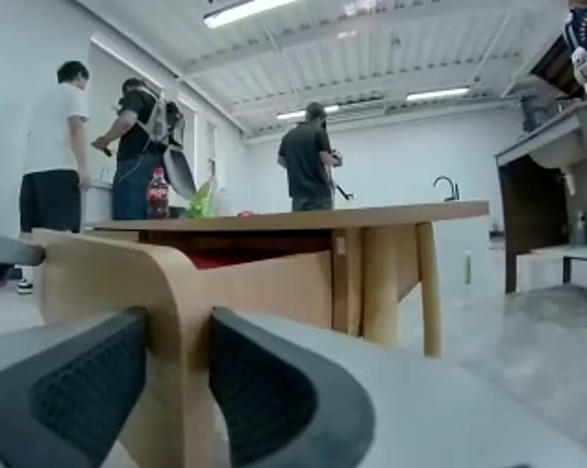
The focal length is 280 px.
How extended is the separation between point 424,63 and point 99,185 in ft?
17.366

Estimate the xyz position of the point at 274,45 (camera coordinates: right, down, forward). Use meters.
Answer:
(-0.082, -2.353, 3.103)

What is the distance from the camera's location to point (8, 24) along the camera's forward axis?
1003mm

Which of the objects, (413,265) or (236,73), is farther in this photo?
(236,73)

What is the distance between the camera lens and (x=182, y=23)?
2.578 meters

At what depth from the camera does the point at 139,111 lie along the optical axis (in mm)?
1689

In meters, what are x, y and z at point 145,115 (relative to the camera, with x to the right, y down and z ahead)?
(-1.053, -0.870, 1.722)

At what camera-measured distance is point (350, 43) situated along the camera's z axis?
3651 millimetres

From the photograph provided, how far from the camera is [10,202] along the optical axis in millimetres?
1357

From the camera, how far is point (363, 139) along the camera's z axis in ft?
18.915

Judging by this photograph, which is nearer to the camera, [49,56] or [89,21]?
[49,56]

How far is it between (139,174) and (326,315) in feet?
6.268

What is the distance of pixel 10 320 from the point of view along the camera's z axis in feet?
2.738

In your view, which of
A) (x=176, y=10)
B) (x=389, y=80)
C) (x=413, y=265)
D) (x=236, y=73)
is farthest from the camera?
(x=389, y=80)

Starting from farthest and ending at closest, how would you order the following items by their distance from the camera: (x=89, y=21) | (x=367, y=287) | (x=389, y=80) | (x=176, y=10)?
(x=389, y=80) > (x=176, y=10) > (x=89, y=21) > (x=367, y=287)

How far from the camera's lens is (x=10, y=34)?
3.431 feet

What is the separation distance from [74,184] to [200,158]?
137.03 inches

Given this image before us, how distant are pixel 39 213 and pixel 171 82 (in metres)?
3.256

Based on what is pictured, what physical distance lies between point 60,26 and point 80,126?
1.501 metres

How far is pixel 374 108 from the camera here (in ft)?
17.723

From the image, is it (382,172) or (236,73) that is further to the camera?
(382,172)

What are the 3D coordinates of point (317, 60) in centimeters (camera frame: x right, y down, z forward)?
(54.0, -264.7, 400.4)

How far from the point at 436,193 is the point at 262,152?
363.3 cm
